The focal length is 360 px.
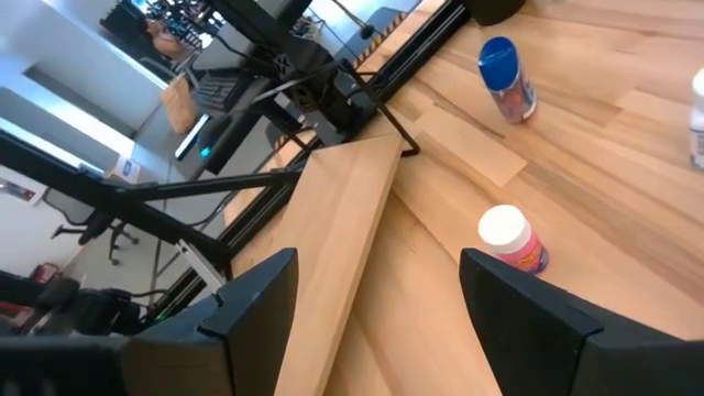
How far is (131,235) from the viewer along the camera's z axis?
392.8cm

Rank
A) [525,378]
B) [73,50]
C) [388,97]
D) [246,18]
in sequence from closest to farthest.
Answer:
[525,378] < [246,18] < [388,97] < [73,50]

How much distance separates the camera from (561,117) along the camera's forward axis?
40.2 cm

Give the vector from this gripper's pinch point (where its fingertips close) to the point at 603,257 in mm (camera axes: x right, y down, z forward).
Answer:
(208, 31, 196)

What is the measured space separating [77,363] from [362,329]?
1.369ft

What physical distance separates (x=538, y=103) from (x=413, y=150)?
0.572 ft

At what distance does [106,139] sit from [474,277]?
5849 millimetres

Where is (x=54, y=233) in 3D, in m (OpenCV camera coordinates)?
(-3.204, 0.365, 3.837)

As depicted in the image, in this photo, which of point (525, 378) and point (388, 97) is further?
point (388, 97)

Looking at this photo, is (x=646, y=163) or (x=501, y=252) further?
(x=646, y=163)

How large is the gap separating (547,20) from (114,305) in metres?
0.882

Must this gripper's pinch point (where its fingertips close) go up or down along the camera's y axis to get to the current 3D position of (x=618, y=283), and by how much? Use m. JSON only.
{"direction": "down", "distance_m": 0.049}

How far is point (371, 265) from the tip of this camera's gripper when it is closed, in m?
0.367

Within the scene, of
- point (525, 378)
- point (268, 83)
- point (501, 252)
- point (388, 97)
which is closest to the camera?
point (525, 378)

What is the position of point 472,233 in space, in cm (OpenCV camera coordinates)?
(13.7, 3.8, 39.8)

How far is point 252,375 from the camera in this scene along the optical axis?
0.227ft

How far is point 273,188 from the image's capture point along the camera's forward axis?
2.296 feet

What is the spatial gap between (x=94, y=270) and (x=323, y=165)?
15.420 feet

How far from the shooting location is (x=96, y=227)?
3.649m

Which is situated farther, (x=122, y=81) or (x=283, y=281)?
(x=122, y=81)

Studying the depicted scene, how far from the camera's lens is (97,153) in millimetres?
4796

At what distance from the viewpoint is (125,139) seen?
16.299ft

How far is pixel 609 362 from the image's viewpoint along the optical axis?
5.4 cm

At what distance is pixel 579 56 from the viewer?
0.429 metres

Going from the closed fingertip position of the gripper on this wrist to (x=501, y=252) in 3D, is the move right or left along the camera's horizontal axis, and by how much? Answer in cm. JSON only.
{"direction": "right", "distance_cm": 11.6}

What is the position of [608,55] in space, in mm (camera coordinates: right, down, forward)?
(295, -165, 403)

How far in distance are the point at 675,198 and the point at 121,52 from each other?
5.646 meters
